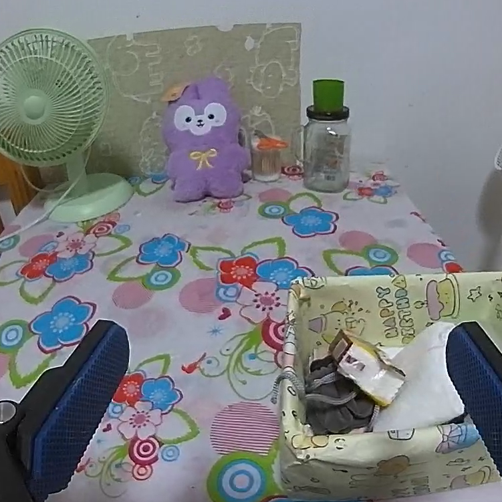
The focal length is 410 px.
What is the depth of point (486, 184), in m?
0.920
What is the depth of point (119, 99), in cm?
74.6
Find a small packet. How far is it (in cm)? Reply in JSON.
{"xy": [357, 358], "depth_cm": 26.2}
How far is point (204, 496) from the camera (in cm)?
25.2
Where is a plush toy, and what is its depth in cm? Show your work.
Pixel: (206, 162)
Edge pixels: (166, 143), (238, 135)
Span in the image = sqrt((238 - 166)^2 + (143 - 135)^2) = 72 px
True span: about 12.8 cm
Depth = focal length * true span / span in the image = 410 * 12.8 / 72 = 72.9 cm
